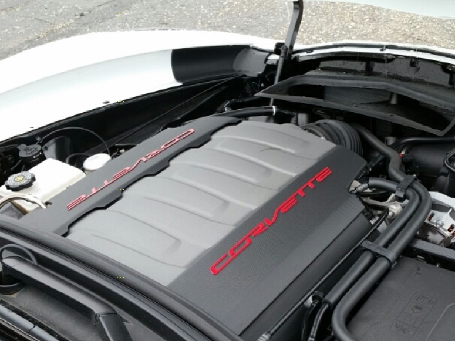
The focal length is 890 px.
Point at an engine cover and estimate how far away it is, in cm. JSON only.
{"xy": [219, 215], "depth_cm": 169.2}
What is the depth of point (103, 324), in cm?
136.3
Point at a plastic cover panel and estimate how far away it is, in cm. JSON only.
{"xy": [198, 198], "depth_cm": 173.6}
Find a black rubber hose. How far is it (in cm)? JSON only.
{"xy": [380, 242], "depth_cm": 174.1}
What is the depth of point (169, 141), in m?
1.929
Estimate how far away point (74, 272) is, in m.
1.454
